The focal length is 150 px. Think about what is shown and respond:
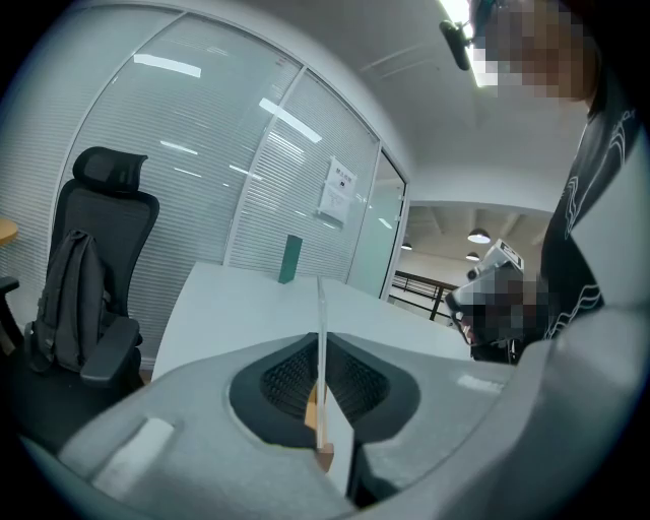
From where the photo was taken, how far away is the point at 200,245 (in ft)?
2.244

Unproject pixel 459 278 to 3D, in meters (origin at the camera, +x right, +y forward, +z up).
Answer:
(4.602, 4.159, -0.727)

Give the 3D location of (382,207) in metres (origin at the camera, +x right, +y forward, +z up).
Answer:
(0.707, 1.725, 0.597)

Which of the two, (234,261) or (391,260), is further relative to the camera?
(391,260)

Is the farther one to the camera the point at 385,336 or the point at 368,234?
the point at 368,234

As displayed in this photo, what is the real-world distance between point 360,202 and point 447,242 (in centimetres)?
516.3

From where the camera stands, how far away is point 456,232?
4.391 m

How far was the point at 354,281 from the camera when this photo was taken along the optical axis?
1603mm

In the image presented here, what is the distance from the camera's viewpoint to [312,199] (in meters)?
1.067

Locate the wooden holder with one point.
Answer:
(322, 457)

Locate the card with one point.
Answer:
(320, 336)

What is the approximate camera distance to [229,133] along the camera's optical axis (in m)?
0.637

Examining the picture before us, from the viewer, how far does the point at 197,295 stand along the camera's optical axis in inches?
14.44

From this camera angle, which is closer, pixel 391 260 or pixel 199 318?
pixel 199 318

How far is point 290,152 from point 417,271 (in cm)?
580.2

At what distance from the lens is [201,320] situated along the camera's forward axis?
0.887ft

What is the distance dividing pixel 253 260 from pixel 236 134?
75.6 centimetres

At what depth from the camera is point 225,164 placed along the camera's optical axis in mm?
677

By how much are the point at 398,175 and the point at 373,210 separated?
34.75 inches
